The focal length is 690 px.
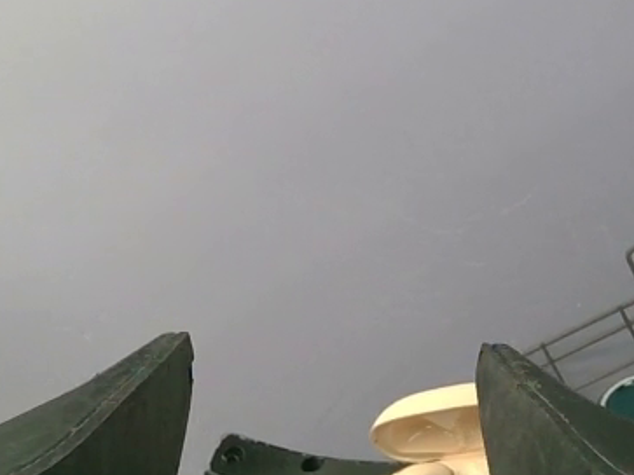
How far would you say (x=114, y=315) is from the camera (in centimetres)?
65.8

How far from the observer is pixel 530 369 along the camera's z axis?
121 millimetres

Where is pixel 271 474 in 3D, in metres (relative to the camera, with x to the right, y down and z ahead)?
(-0.017, 0.089, 0.253)

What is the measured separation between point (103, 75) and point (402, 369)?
406 mm

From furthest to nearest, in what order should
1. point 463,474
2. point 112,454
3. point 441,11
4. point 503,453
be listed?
point 441,11, point 463,474, point 503,453, point 112,454

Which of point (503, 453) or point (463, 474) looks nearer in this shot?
point (503, 453)

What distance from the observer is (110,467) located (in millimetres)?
100

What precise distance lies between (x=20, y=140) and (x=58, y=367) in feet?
0.706

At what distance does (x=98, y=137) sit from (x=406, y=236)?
0.313 meters

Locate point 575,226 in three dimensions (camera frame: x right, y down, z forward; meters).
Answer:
(0.279, -0.012, 0.729)

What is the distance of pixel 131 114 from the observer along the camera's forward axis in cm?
66.0

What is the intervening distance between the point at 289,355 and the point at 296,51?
0.299 m

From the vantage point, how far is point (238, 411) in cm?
67.0

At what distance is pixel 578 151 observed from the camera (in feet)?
2.398

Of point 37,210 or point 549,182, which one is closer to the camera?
point 37,210

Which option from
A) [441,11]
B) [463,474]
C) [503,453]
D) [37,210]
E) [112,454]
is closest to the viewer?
[112,454]

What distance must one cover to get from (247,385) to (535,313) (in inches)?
12.30

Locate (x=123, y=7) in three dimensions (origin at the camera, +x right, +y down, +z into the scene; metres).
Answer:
(-0.180, -0.213, 0.656)

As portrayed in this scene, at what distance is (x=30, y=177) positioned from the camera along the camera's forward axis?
0.649m

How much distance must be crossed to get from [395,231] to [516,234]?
0.132 m

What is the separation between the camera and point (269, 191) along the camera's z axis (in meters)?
0.677

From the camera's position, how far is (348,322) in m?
0.685
